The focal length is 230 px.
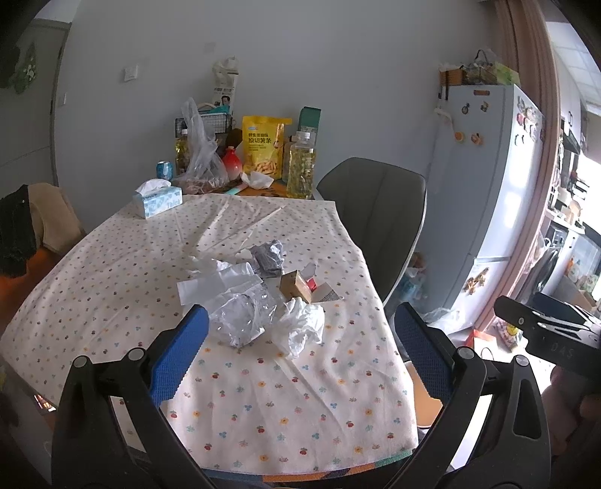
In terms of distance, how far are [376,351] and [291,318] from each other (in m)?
0.122

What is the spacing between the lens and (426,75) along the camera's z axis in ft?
3.044

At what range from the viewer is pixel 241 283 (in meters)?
0.305

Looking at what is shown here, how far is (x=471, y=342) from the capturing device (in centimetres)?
98.9

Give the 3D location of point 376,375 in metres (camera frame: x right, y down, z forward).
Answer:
(0.092, 0.163, 0.234)

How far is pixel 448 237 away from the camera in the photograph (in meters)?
1.066

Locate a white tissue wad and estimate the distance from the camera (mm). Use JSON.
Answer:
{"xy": [301, 327], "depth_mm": 263}

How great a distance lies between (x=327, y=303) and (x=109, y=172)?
150.0 cm

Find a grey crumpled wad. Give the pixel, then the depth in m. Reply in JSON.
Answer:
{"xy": [269, 256], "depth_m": 0.362}

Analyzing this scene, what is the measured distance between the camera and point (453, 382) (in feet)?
0.179

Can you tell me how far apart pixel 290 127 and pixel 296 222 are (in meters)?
0.671

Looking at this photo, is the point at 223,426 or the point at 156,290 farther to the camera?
the point at 156,290

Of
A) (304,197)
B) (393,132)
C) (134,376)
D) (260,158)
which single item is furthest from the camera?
(393,132)

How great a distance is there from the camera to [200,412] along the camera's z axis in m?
0.170

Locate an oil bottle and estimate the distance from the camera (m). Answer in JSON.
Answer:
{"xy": [301, 166], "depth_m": 0.736}

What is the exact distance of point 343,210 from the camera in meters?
0.947

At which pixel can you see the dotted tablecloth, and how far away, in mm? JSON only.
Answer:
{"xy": [113, 286], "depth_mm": 298}

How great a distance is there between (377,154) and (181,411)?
51.15 inches

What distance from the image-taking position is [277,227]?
56.8 cm

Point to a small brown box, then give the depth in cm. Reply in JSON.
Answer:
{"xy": [295, 288], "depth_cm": 30.8}

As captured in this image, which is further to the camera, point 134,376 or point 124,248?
point 124,248

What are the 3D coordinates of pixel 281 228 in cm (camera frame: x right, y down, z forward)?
(-4.5, -3.1, 56.7)

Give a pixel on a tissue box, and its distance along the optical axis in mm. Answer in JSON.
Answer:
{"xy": [158, 198], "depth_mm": 552}
